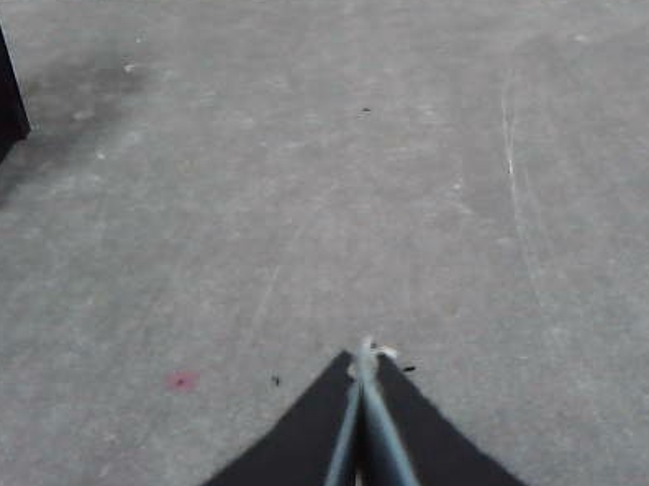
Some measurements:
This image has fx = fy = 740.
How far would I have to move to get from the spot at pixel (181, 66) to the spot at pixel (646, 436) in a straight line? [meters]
0.430
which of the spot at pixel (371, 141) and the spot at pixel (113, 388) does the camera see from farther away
spot at pixel (371, 141)
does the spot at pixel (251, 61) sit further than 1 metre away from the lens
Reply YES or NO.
NO
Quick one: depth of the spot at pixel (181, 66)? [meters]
0.566
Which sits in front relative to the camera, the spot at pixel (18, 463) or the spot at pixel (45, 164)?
spot at pixel (18, 463)
